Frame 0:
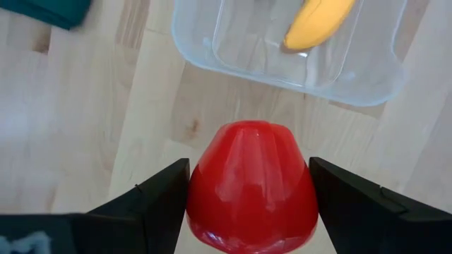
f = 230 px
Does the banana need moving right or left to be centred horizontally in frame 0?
Left.
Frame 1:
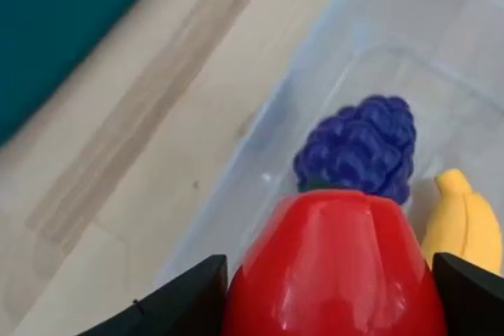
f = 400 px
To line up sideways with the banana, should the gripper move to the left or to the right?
Right.
